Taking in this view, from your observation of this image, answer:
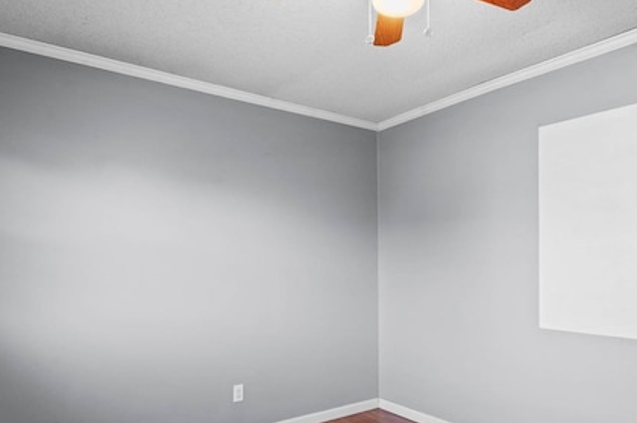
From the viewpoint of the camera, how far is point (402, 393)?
3918 mm

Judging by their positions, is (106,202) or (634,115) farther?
(106,202)

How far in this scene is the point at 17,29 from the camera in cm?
276

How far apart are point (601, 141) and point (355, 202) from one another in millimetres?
2040

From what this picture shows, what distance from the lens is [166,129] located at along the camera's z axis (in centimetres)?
332

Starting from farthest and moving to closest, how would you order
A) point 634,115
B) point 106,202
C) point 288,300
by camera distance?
point 288,300 → point 106,202 → point 634,115

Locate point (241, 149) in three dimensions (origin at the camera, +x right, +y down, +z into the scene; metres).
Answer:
(-0.57, -0.46, 3.64)

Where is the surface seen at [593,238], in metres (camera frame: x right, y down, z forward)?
(1.62, 0.16, 2.68)

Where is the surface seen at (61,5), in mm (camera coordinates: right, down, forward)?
(-1260, -1007, 2496)

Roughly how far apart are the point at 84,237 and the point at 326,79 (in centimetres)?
189

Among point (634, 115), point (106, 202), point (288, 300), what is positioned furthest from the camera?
point (288, 300)

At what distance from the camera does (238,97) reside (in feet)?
12.0

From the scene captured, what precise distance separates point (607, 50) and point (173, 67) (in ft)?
8.77

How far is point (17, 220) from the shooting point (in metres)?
2.77

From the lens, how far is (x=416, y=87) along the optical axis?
3489mm

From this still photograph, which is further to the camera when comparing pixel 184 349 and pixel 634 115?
pixel 184 349

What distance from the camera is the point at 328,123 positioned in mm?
4139

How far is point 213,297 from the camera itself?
133 inches

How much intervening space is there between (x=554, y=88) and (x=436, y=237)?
135 cm

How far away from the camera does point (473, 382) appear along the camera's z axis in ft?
10.9

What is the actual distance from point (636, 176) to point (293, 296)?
2.48 meters

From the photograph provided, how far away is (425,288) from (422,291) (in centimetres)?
4
